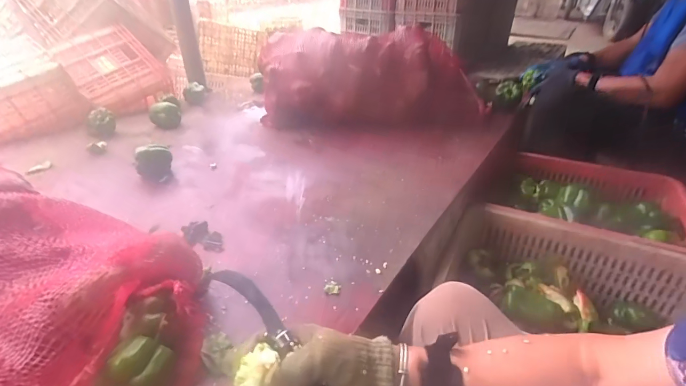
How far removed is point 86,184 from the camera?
890 millimetres

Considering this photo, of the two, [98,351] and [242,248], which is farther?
[242,248]

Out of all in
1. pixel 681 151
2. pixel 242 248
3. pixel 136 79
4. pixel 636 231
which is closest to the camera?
pixel 242 248

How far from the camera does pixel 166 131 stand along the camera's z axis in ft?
4.031

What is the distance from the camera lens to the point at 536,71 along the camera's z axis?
1155mm

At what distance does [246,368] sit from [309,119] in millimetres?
912

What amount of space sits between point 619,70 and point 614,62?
4.58 inches

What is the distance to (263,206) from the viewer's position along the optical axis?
2.680 feet

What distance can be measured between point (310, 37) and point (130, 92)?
0.709 meters

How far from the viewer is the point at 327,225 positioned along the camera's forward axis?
0.742 meters

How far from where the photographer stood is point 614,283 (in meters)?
0.817

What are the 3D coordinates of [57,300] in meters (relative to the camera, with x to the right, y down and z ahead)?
(-0.322, 0.122, 0.416)

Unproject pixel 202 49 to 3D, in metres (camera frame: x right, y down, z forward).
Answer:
(-0.769, -0.786, 2.025)

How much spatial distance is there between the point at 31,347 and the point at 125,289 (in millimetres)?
103

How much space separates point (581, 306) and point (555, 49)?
6.132ft

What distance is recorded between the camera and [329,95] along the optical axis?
46.22 inches

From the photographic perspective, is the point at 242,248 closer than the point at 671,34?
Yes

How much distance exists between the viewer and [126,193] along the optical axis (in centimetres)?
87.3

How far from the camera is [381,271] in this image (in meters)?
0.619

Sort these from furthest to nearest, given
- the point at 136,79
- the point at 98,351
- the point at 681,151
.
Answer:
the point at 136,79 → the point at 681,151 → the point at 98,351

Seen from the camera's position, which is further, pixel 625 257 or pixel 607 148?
pixel 607 148

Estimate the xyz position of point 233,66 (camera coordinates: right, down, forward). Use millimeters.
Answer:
(-632, -730, 2126)

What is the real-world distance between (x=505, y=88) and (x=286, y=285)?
931 mm
